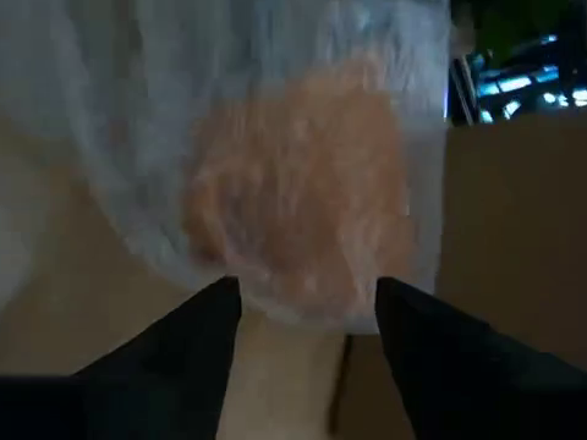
Of the two, the surface at (10, 78) and the surface at (527, 209), the one nearest the camera is the surface at (10, 78).
The depth of the surface at (391, 285) is 97 millimeters.
The segment joining the surface at (527, 209) and the surface at (10, 78) has a length of 288 millimeters.
In this photo, of the surface at (465, 399) and the surface at (44, 102), the more distant one is the surface at (44, 102).
Along the camera's viewing axis, the surface at (311, 375) is 259 millimeters out.
In camera coordinates, the surface at (1, 257) has a depth of 115 millimeters.
The actual distance between the surface at (44, 102) and the surface at (465, 399) is close to 151 millimeters.
The distance of the surface at (311, 375) from the surface at (1, 257) is about 198 millimeters.
